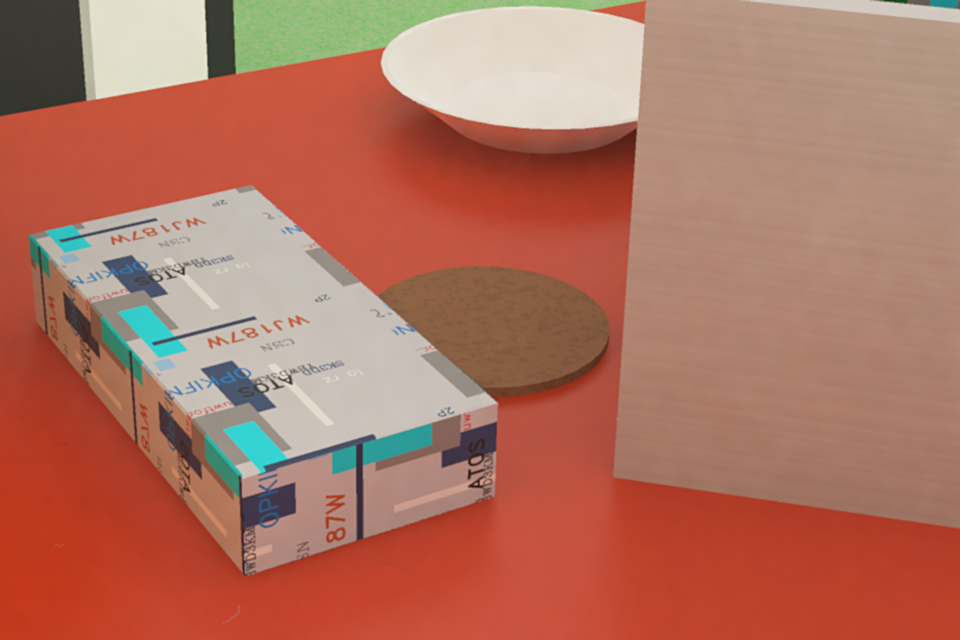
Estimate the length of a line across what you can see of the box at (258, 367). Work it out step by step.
Real size ≈ 9.6 cm
Edges: (149, 457), (361, 284)
Size in pixels = √((361 − 149)² + (457 − 284)²) = 274 px
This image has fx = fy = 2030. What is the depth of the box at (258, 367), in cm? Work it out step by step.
Depth = focal length × real size / size in pixels = 2030 × 9.6 / 274 = 71.1 cm
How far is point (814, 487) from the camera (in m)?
0.659
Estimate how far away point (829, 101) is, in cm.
59.5
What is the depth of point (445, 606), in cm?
61.2
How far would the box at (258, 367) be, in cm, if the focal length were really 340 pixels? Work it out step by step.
Depth = focal length × real size / size in pixels = 340 × 9.6 / 274 = 11.9 cm
